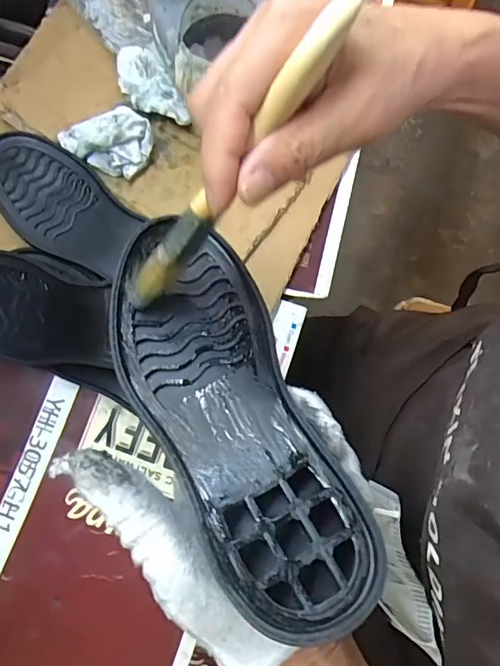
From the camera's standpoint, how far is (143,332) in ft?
0.789

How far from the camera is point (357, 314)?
1.726 ft

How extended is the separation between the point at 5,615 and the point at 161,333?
25.8cm

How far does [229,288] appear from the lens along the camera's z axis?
10.20 inches

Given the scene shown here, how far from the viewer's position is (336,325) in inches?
20.23

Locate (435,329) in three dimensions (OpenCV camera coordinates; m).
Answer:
(0.164, -0.003, 0.431)

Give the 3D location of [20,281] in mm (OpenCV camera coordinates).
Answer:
(-170, -38, 363)

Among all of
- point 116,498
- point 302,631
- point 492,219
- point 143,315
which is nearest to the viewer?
point 302,631

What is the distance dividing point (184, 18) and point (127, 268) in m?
0.245

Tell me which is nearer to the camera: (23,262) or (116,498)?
(116,498)

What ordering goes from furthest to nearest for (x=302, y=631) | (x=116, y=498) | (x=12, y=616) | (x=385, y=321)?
(x=385, y=321) → (x=12, y=616) → (x=116, y=498) → (x=302, y=631)

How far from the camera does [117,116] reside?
40.2 cm

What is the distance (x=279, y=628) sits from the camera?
0.536 ft

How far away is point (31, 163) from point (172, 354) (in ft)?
0.854

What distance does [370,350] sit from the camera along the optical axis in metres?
0.443

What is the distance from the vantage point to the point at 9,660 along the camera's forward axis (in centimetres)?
33.8

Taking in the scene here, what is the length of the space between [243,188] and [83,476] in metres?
0.127

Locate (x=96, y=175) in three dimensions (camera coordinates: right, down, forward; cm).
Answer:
(-12.4, -12.8, 39.8)

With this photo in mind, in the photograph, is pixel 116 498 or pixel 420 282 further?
pixel 420 282

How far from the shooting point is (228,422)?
0.211 metres

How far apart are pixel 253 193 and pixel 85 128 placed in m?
0.275

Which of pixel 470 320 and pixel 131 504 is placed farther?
pixel 470 320

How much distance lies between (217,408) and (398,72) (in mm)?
158
